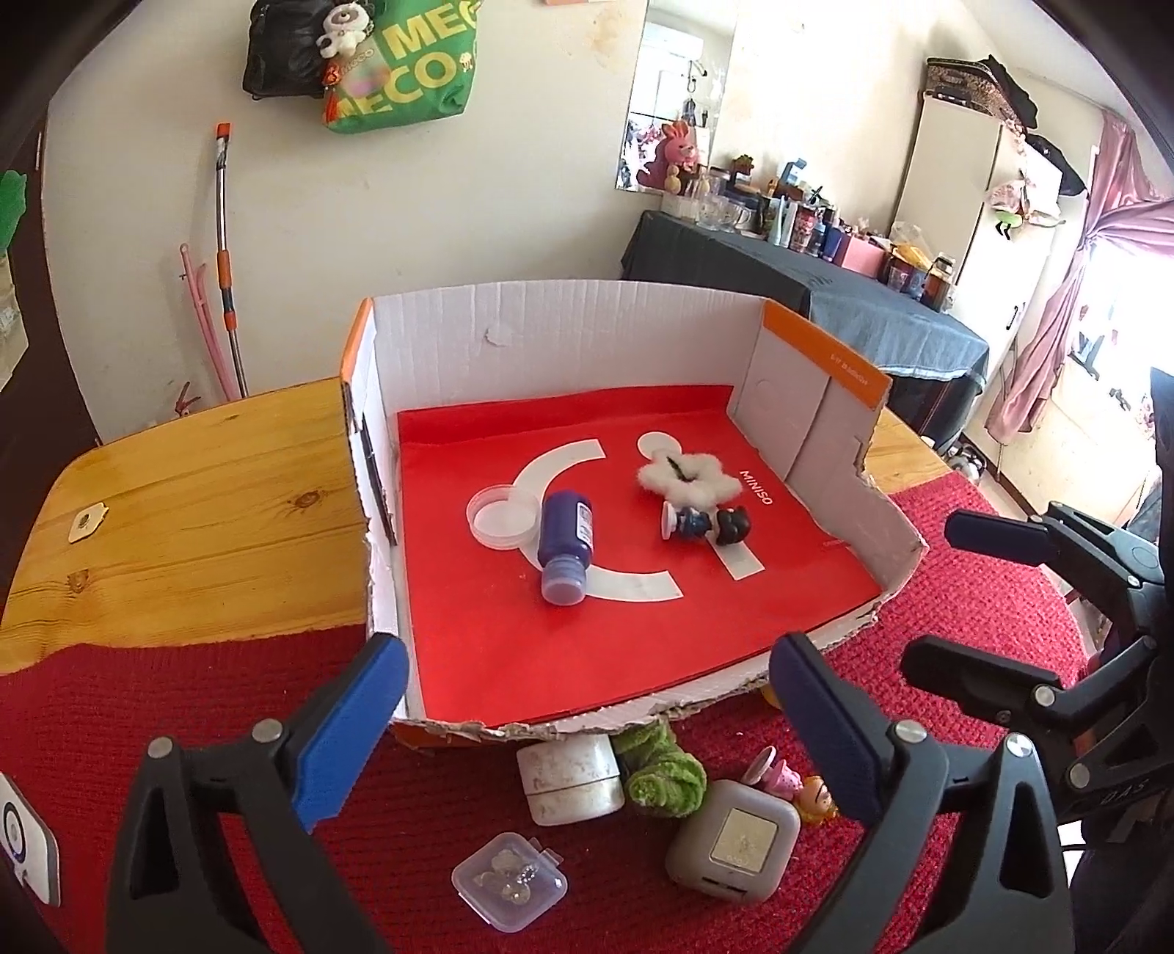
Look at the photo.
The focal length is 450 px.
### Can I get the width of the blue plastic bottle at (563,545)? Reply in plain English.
Around 1.0 inches, I'd say.

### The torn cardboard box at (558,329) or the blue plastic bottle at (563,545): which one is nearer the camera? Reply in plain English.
The blue plastic bottle is the nearer one.

